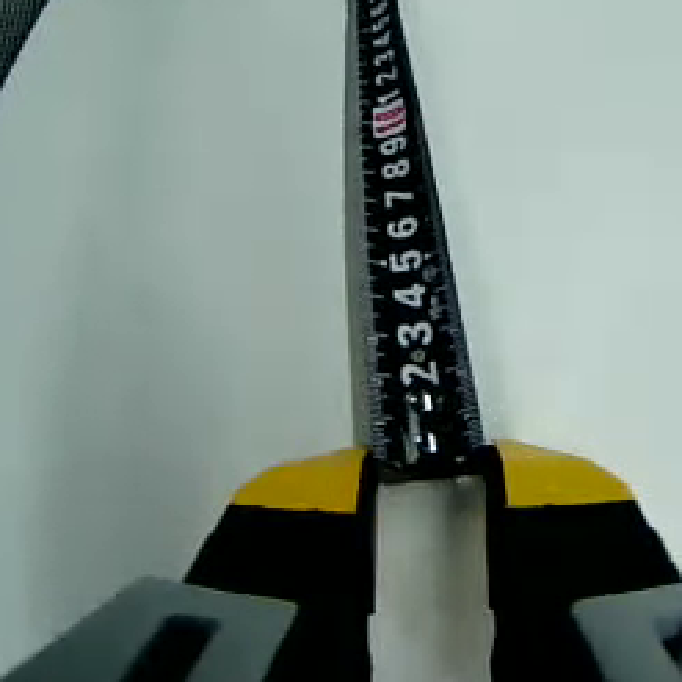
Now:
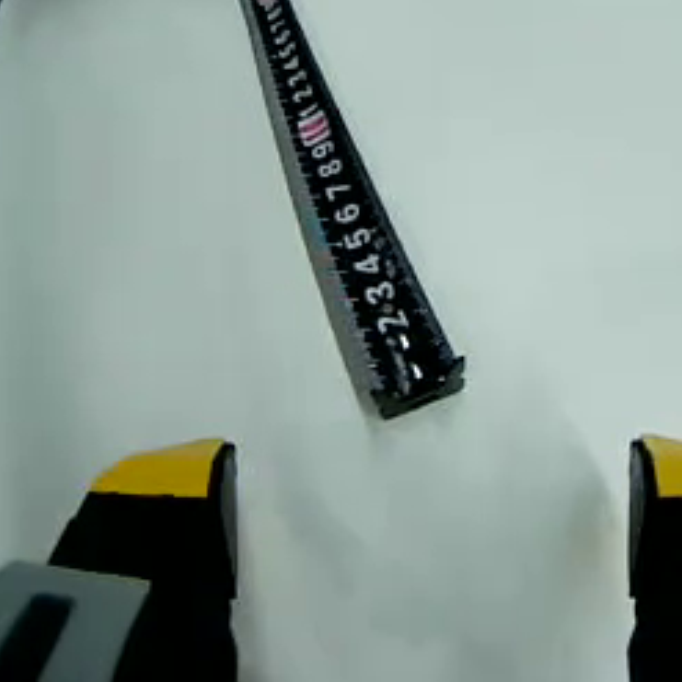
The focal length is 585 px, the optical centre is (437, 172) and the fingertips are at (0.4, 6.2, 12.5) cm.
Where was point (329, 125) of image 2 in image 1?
[406, 118]
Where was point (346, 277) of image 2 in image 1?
[381, 304]
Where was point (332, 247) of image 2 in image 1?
[374, 264]
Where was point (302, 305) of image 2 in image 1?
[326, 313]
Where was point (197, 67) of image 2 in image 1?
[285, 26]
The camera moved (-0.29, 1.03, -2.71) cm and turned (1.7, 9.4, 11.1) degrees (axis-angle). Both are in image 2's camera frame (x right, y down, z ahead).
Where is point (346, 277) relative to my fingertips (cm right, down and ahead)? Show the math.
Same point in image 1: (381, 304)
Lens distortion: small
Without the rotation = (381, 304) rotated by (-1.7, -9.4, -11.1) degrees = (311, 344)
Parallax in y = 344 − 277 = 67 px
Pixels from centre = 344 − 172 = 172 px
Depth = (focal length × move down − pixels from centre × move ahead) / parallax = (585 × 1.03 − 172 × (-2.71)) / 67 = (602.55 − (-466.12)) / 67 = 1068.67 / 67 = 16.0 cm
Right of the camera = (x − centre x) × depth / focal length = (346 − 437) × 16.0 / 585 = -2.5 cm
Down from the camera = (y − centre y) × depth / focal length = (277 − 172) × 16.0 / 585 = 2.9 cm
Offset = (right, down, depth) − fingertips = (-2.5, 2.9, 16.0) − (0.4, 6.2, 12.5) = (-2.9, -3.3, 3.5) cm
Between the fingers? no
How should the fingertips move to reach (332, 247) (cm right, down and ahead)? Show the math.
Same point in image 1: (374, 264)
Lens distortion: small
Without the rotation = (374, 264) rotated by (-1.7, -9.4, -11.1) degrees = (296, 305)
Parallax in y = 305 − 247 = 58 px
Pixels from centre = 305 − 172 = 133 px
Depth = (focal length × move down − pixels from centre × move ahead) / parallax = (585 × 1.03 − 133 × (-2.71)) / 58 = (602.55 − (-360.43)) / 58 = 962.98 / 58 = 16.6 cm
Right of the camera = (x − centre x) × depth / focal length = (332 − 437) × 16.6 / 585 = -3.0 cm
Down from the camera = (y − centre y) × depth / focal length = (247 − 172) × 16.6 / 585 = 2.1 cm
Offset = (right, down, depth) − fingertips = (-3.0, 2.1, 16.6) − (0.4, 6.2, 12.5) = (-3.4, -4.1, 4.1) cm
Between the fingers? no
